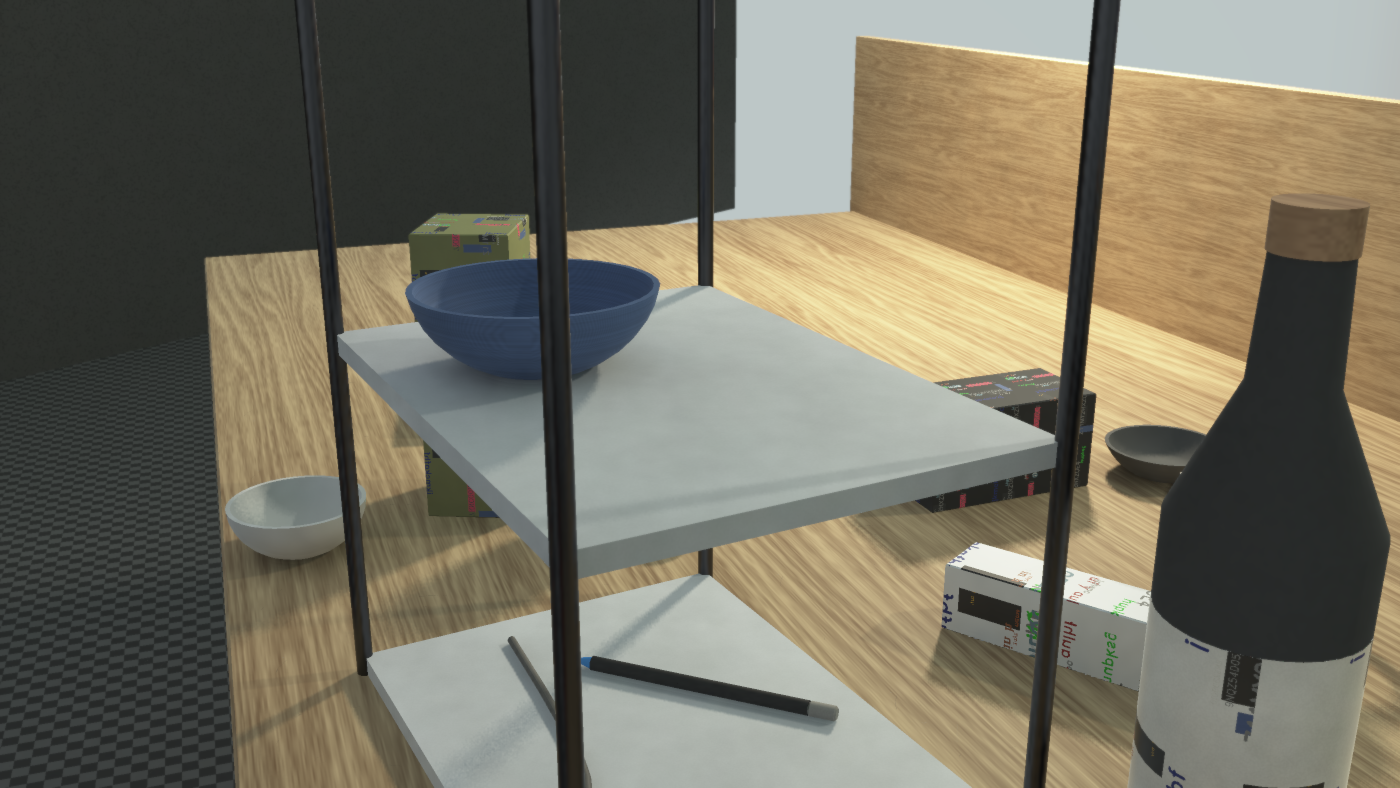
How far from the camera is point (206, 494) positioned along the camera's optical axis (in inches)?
119.85

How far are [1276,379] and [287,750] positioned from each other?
0.492 meters

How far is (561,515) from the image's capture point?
1.368ft

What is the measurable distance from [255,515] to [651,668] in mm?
344

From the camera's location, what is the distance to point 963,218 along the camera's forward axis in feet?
5.730

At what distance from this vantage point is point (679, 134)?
6.011 m

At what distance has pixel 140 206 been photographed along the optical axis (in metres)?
4.072

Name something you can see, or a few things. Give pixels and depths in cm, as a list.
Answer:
- bowl (1154, 450): 104.1 cm

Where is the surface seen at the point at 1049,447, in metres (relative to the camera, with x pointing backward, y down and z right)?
(-0.520, 0.021, 0.138)

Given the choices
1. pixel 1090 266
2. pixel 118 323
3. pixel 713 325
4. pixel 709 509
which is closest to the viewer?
pixel 709 509

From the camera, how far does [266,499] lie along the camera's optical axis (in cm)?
90.8

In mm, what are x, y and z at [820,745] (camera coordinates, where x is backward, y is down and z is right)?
(-648, 172, 59)

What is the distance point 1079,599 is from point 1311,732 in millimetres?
268

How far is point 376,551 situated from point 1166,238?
35.38 inches

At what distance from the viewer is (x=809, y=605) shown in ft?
2.656

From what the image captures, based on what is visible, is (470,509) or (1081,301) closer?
(1081,301)

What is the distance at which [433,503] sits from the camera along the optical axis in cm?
93.4
